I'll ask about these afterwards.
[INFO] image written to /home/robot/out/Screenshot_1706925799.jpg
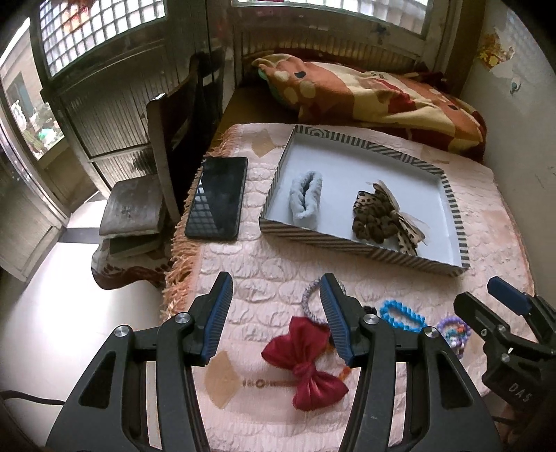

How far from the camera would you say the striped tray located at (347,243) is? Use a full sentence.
Along the camera's viewing axis, the striped tray located at (347,243) is 24.6 cm out.

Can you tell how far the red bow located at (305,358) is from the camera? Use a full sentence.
Along the camera's viewing axis, the red bow located at (305,358) is 18.5 cm out.

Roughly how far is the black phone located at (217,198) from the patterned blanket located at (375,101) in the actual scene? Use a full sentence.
Taking depth into account, the black phone located at (217,198) and the patterned blanket located at (375,101) are 36.8 cm apart.

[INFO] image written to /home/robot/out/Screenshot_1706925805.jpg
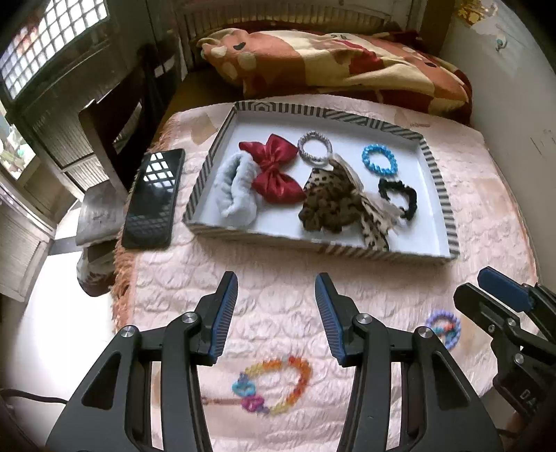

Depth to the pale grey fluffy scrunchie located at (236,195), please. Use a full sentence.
The pale grey fluffy scrunchie located at (236,195) lies at roughly 21.2 cm from the camera.

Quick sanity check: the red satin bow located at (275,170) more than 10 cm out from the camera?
Yes

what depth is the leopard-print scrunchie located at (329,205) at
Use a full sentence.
The z-distance from the camera to the leopard-print scrunchie located at (329,205) is 23.0 cm.

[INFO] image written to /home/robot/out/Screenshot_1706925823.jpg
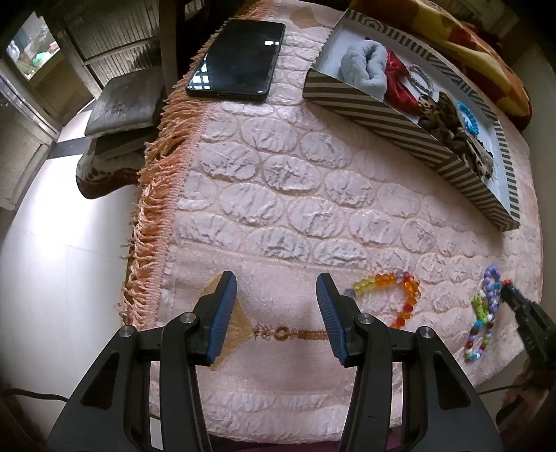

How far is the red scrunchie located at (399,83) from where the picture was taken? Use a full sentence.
Looking through the camera, the red scrunchie located at (399,83) is about 16.8 cm away.

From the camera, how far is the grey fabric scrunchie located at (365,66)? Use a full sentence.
The grey fabric scrunchie located at (365,66) lies at roughly 13.1 cm from the camera.

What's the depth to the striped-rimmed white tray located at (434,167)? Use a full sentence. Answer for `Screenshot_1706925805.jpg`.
The distance from the camera to the striped-rimmed white tray located at (434,167) is 25.4 cm.

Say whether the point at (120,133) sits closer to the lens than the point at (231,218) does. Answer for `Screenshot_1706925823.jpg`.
No

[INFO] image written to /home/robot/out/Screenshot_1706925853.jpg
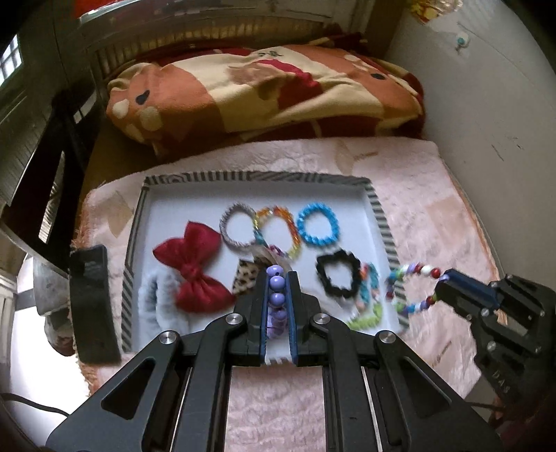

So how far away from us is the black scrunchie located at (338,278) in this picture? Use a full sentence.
The picture puts the black scrunchie located at (338,278) at a depth of 25.6 cm.

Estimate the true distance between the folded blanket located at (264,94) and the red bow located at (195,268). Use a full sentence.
The estimated distance from the red bow located at (195,268) to the folded blanket located at (264,94) is 25.4 cm.

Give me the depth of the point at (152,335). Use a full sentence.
The point at (152,335) appears at a camera distance of 16.3 cm.

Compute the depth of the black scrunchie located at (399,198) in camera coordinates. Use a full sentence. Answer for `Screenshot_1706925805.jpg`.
The distance between the lens and the black scrunchie located at (399,198) is 26.0 cm.

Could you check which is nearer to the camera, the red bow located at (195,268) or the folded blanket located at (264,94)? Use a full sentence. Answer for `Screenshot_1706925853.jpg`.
Of the red bow located at (195,268) and the folded blanket located at (264,94), the camera is closer to the red bow.

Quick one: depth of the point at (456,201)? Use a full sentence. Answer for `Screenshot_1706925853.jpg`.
The estimated depth of the point at (456,201) from the camera is 36.7 cm.

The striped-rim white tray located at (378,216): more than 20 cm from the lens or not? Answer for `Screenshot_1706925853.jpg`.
Yes

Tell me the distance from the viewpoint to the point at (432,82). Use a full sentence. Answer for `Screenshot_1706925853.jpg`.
From the lens, the point at (432,82) is about 37.1 cm away.

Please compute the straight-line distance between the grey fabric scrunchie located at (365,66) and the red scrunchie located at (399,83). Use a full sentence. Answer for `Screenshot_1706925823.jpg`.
A string stretched from the grey fabric scrunchie located at (365,66) to the red scrunchie located at (399,83) would measure 7.6 cm.

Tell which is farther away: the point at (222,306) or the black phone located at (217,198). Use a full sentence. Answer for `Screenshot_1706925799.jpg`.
Of the two, the point at (222,306) and the black phone located at (217,198), the farther is the black phone located at (217,198).

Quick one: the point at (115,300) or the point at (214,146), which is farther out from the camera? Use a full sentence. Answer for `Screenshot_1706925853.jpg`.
Between the point at (214,146) and the point at (115,300), the one lying at greater depth is the point at (214,146).

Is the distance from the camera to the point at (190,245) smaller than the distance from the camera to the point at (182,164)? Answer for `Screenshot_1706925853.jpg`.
Yes

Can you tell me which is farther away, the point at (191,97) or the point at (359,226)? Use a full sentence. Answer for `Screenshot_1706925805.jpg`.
Depth comparison of the point at (191,97) and the point at (359,226): the farther is the point at (191,97).

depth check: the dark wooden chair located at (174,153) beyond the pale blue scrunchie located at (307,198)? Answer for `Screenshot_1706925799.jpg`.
Yes

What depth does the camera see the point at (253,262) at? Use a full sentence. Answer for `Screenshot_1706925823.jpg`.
Looking through the camera, the point at (253,262) is about 13.5 cm away.

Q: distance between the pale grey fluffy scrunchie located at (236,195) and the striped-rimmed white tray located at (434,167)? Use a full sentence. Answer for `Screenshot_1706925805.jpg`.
The vector from the pale grey fluffy scrunchie located at (236,195) to the striped-rimmed white tray located at (434,167) has a length of 29.2 cm.

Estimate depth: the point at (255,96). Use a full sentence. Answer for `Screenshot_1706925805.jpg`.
From the lens, the point at (255,96) is about 33.5 cm away.

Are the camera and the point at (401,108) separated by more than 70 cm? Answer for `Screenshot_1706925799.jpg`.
No

